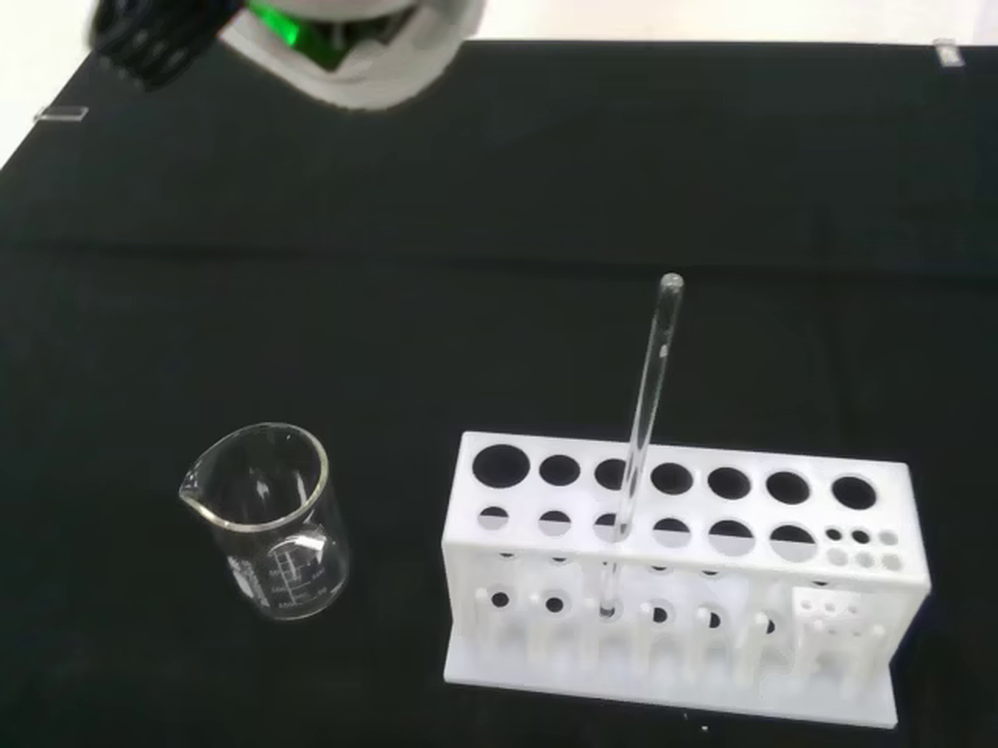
Query: how long is the thing, the rack @ 688,592
Use a full sentence.
Result: Tip to tip, the rack @ 688,592 measures about 225 mm.
Query: Order the rod @ 644,423 and the rack @ 688,592 by distance to the camera: which is closest? Use a full sentence.
Result: In the comparison between the rod @ 644,423 and the rack @ 688,592, the closer to the camera is the rod.
Query: Looking at the rack @ 688,592, how wide is it? Use a full sentence.
Result: The span of the rack @ 688,592 from edge to edge is 133 mm.
